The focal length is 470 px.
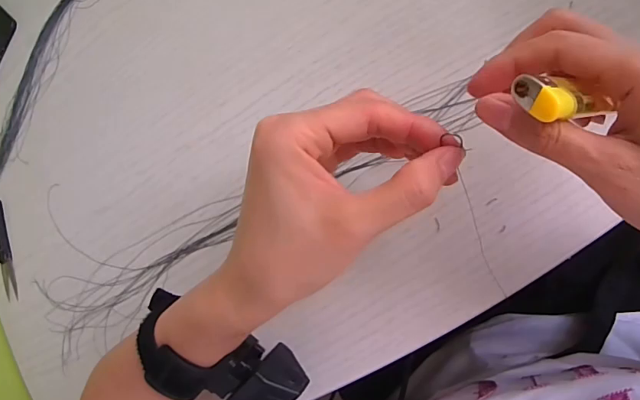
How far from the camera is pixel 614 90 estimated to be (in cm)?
14.6

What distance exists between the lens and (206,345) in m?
0.229

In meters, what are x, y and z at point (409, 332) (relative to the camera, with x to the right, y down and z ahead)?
(0.053, 0.084, 0.285)

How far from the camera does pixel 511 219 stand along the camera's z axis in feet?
0.881

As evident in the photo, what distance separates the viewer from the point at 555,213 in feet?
0.852

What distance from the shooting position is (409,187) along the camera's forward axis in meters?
0.179

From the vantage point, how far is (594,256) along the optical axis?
41.5 cm

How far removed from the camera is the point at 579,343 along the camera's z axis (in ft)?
1.137

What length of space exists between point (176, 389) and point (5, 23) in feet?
1.507

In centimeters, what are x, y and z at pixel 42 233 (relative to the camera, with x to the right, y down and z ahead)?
(-26.7, 3.9, 39.2)

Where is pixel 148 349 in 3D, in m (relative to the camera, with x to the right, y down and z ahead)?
(-0.098, 0.084, 0.243)

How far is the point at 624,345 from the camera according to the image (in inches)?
13.68

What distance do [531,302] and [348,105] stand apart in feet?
1.120

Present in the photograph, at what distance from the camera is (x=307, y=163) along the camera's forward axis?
0.617 ft
